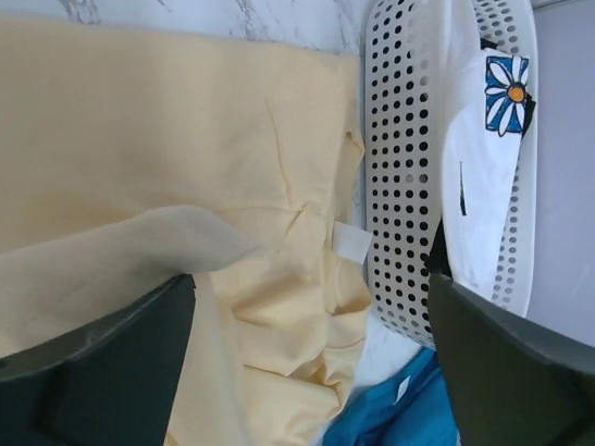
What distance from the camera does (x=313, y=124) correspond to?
308 millimetres

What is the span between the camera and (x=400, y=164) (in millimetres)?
323

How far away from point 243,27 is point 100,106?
0.110m

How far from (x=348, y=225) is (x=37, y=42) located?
8.58 inches

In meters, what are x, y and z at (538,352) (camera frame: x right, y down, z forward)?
(0.045, 0.024, 0.077)

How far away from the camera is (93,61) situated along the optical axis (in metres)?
0.206

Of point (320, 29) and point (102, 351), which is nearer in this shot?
point (102, 351)

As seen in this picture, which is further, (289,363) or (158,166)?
(289,363)

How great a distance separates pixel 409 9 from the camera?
31.3cm

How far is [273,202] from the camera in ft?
0.961

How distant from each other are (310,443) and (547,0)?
493mm

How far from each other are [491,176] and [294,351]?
11.54 inches

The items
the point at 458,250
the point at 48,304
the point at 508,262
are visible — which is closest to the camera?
the point at 48,304

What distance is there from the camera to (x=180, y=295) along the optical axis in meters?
0.135

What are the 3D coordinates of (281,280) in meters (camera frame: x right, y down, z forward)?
(-0.011, 0.040, 0.300)

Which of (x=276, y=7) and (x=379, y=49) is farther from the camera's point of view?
(x=379, y=49)

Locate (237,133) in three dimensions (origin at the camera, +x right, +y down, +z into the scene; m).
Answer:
(-0.037, -0.056, 0.269)

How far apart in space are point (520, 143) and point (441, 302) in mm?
402

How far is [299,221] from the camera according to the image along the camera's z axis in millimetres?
310

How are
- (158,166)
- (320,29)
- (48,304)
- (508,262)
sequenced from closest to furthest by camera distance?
(48,304), (158,166), (320,29), (508,262)

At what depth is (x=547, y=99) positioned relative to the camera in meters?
0.456

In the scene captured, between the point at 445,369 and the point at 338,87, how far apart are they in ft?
0.756

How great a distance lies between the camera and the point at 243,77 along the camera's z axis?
0.270 meters
